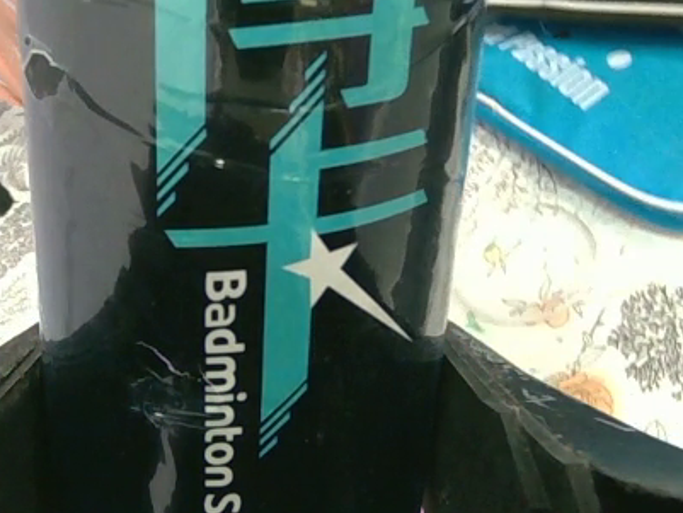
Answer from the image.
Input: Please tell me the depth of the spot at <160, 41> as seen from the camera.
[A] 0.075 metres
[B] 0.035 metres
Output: [A] 0.075 metres
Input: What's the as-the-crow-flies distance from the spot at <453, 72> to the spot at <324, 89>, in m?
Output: 0.019 metres
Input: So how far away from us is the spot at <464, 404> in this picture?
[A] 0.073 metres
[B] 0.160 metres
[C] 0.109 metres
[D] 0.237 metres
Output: [C] 0.109 metres
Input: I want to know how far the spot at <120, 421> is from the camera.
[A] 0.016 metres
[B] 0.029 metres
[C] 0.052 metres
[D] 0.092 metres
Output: [D] 0.092 metres
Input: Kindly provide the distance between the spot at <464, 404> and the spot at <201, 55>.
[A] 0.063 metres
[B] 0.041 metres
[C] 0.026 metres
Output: [A] 0.063 metres
